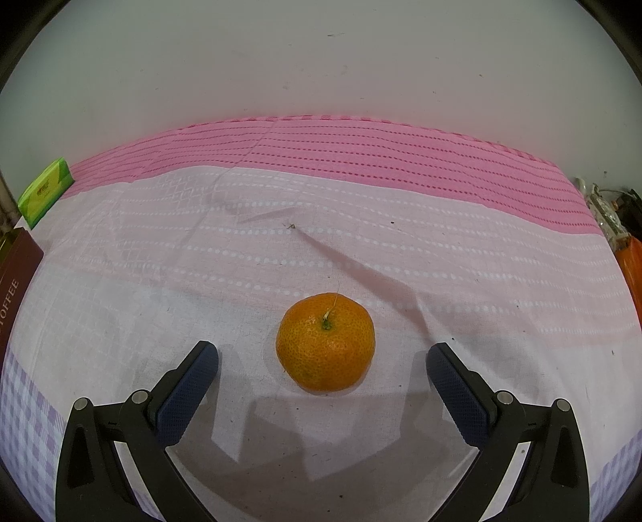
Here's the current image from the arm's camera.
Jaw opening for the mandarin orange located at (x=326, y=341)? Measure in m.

0.040 m.

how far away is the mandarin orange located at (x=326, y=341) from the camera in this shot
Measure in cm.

8.9 cm.

